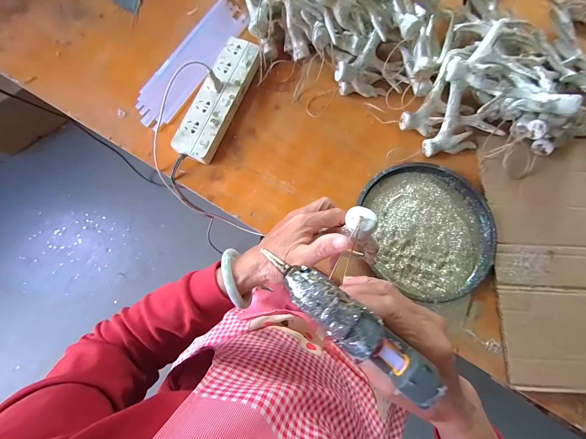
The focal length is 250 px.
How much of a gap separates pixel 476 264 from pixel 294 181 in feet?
1.121

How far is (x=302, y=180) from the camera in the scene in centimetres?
45.5

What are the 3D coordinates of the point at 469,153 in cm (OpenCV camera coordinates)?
(33.3, -12.4, 47.2)

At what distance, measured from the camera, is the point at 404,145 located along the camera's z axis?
18.46 inches

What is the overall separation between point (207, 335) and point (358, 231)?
318 millimetres

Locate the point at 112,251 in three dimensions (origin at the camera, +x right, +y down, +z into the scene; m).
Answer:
(-0.737, 0.132, 1.021)

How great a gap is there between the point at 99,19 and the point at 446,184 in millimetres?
780

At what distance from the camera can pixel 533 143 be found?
0.450 metres

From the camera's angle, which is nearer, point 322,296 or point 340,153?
point 322,296

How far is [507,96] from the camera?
42.5 cm

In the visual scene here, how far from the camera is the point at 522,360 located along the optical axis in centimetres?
38.2

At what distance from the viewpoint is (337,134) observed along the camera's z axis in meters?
0.480

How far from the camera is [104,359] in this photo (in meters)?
0.244

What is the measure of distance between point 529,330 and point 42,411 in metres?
0.587

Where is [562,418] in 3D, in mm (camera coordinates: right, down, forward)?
(405, 301, 377)

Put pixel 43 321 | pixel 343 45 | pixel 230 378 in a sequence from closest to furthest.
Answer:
pixel 230 378, pixel 343 45, pixel 43 321

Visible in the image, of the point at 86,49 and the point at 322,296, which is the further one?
the point at 86,49

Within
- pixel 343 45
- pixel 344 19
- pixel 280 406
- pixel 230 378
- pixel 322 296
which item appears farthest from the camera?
pixel 343 45

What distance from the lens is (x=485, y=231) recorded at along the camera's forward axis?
1.415 feet

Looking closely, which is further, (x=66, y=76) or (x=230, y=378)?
(x=66, y=76)

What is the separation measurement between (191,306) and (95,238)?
1.034 metres

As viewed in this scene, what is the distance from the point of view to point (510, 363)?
0.384 metres

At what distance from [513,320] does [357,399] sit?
10.80 inches
